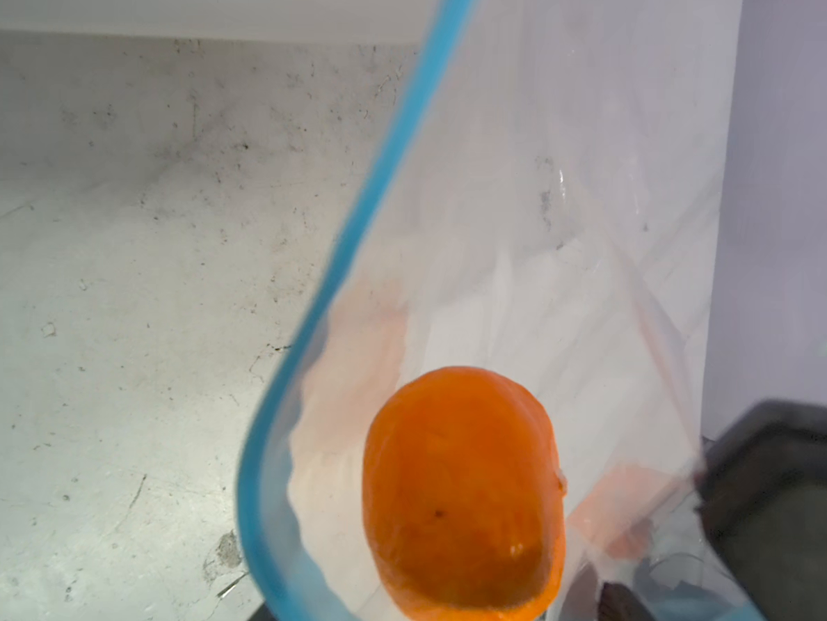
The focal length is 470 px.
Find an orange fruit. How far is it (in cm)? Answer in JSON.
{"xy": [444, 567], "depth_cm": 9.3}
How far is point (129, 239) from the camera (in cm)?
17.6
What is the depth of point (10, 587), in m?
0.168
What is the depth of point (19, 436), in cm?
16.3
